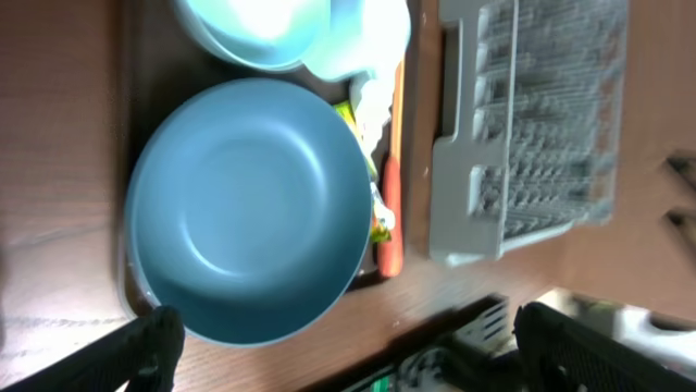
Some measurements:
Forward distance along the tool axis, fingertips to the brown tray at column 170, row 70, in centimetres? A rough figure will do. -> 20
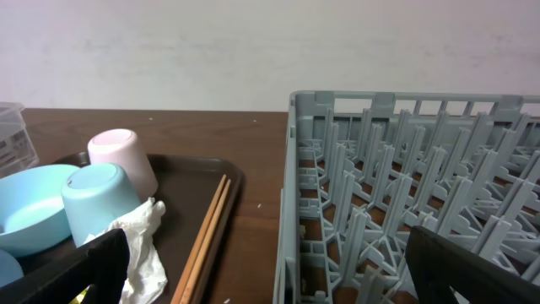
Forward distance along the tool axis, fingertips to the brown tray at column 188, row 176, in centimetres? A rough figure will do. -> 28
